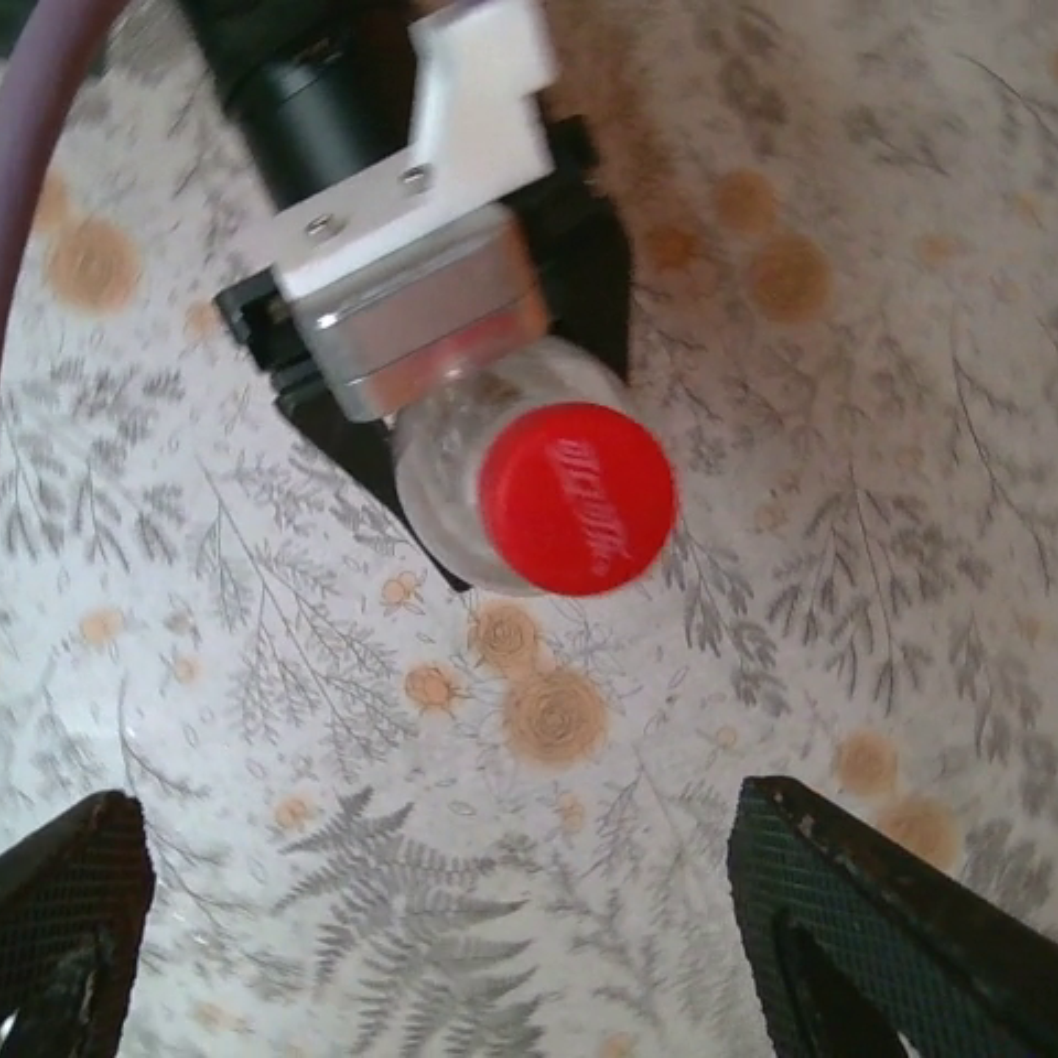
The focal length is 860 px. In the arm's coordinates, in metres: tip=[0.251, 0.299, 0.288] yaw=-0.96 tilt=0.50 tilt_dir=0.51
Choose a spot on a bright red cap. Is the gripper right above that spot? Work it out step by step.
Bright red cap: at (578, 497)
Spot straight below the gripper: (404, 631)
Error right in the image: about 0.023 m
Error up in the image: about 0.039 m
Image right, in the arm's axes = (cos(yaw), sin(yaw)) = (cos(-0.96), sin(-0.96)) = (0.574, -0.819)
Image up, in the arm's axes = (-sin(yaw), cos(yaw)) = (0.819, 0.574)
Move = error right * image right + error up * image up = 0.023 * (0.574, -0.819) + 0.039 * (0.819, 0.574) = (0.045, 0.004) m
New position = tip + move = (0.251, 0.299) + (0.045, 0.004) = (0.296, 0.303) m
Distance to move = sqrt(0.045^2 + 0.004^2) = 0.045 m
Lined up (within 0.02 m)? 0.045 >= 0.02, so no
